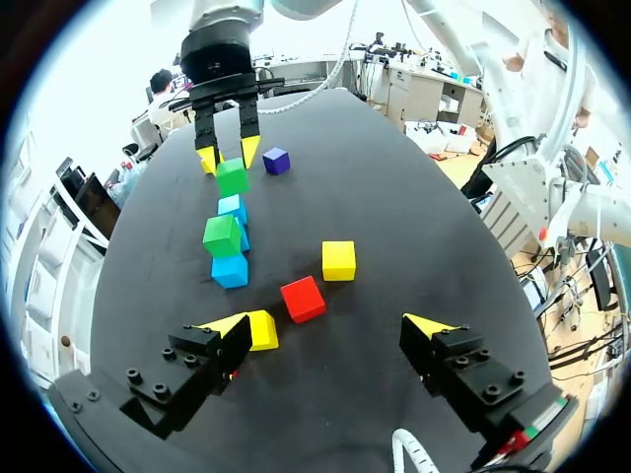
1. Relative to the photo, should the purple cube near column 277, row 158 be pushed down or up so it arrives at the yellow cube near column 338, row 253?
down
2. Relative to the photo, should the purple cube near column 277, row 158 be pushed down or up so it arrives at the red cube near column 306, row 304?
down
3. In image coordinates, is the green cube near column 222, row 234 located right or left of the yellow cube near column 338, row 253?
left
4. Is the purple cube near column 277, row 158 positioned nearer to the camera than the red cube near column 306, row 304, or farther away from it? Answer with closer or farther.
farther
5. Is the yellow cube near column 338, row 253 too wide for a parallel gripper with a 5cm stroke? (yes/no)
no
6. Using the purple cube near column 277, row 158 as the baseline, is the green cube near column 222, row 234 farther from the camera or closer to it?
closer
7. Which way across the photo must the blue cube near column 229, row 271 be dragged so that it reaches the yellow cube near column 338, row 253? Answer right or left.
right
